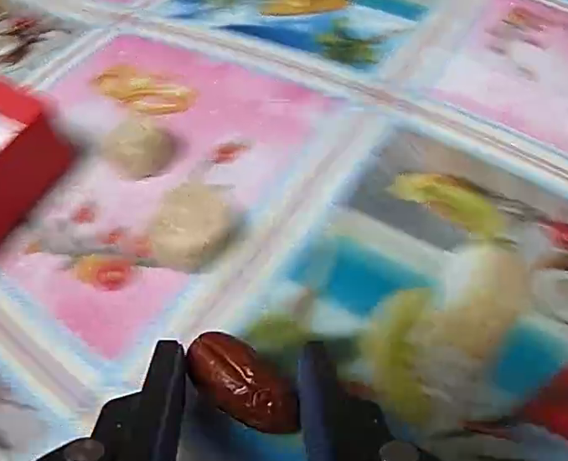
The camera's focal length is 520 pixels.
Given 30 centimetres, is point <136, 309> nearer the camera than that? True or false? True.
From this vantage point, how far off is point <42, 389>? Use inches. That's 5.0 inches.
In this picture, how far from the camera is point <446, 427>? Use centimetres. 11.8 centimetres or so.
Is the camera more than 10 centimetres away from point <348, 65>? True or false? True.
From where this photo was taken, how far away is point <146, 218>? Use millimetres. 162 millimetres or so.
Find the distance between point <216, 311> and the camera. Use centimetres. It's roughly 14.1 centimetres from the lens.
